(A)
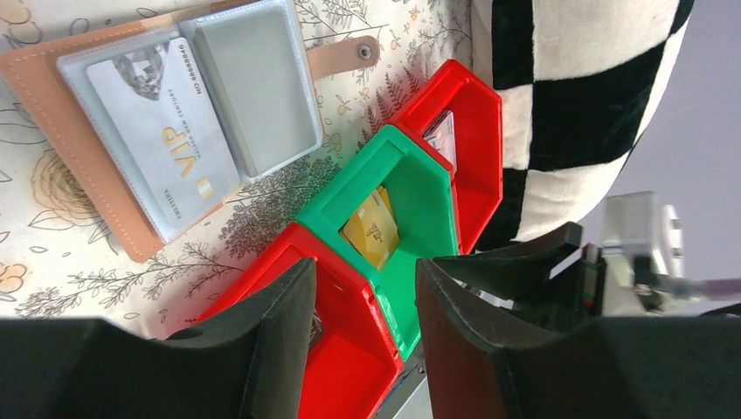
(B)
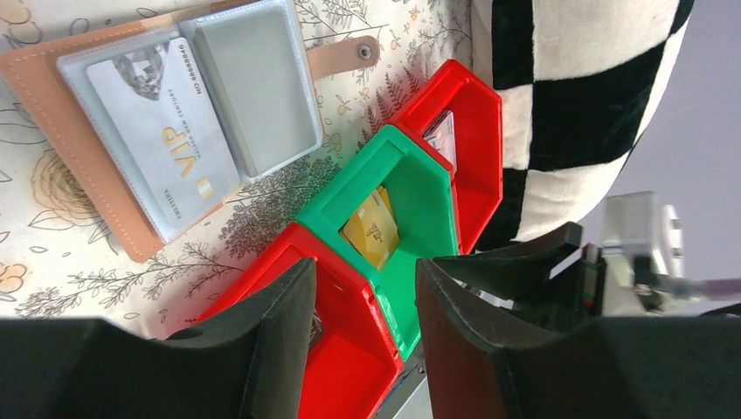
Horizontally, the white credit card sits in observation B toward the left.
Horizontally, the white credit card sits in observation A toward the left.
